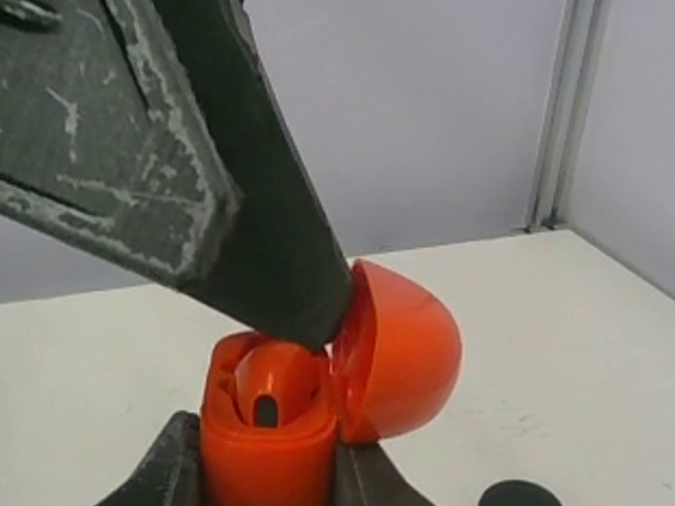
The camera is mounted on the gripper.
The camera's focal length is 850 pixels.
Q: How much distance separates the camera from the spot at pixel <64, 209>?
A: Roughly 98 millimetres from the viewpoint.
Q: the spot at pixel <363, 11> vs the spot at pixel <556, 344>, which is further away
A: That's the spot at pixel <363, 11>.
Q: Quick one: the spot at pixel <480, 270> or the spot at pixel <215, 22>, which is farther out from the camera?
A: the spot at pixel <480, 270>
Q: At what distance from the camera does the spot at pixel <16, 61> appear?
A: That's 103 millimetres.
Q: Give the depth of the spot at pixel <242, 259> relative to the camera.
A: The spot at pixel <242, 259> sits about 130 millimetres away.
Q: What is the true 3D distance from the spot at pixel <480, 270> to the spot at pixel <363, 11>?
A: 255 millimetres
